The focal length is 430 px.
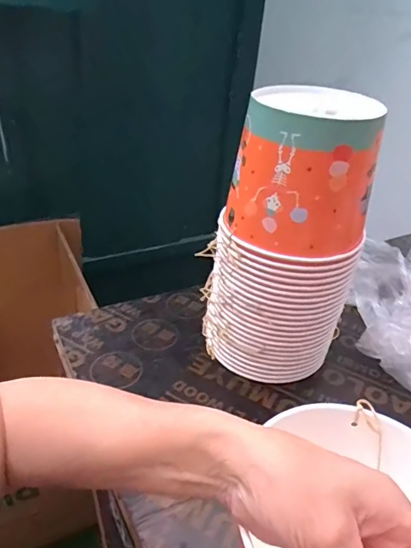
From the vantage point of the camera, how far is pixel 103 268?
149.2 cm

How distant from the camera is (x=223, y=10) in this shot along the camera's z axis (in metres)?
1.35

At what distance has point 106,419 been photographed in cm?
28.7

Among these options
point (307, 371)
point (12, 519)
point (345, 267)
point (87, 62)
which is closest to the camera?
point (345, 267)

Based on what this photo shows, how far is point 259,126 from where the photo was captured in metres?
0.42

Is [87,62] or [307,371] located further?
[87,62]

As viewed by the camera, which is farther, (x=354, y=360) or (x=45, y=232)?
(x=45, y=232)

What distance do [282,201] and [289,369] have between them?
0.733 feet

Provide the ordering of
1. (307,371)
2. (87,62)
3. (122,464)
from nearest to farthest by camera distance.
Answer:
(122,464)
(307,371)
(87,62)

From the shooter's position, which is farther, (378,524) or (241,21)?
(241,21)

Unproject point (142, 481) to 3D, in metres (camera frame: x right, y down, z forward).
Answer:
(-0.042, 0.139, 0.282)

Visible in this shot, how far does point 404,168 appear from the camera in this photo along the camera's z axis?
1.63m

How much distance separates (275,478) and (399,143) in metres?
1.65

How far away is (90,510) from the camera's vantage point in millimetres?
1072

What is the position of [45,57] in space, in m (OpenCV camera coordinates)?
(-0.363, -0.488, 0.998)

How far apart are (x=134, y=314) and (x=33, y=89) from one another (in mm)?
807

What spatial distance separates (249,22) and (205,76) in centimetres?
19.9

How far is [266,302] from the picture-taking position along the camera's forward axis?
478mm

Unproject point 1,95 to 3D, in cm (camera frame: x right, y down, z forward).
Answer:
(-55.4, -48.3, 119.1)

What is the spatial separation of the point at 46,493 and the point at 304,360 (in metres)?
0.79

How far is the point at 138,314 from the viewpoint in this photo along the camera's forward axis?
0.63 m

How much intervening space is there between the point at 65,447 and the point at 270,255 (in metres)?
0.27

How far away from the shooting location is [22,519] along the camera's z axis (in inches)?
39.03
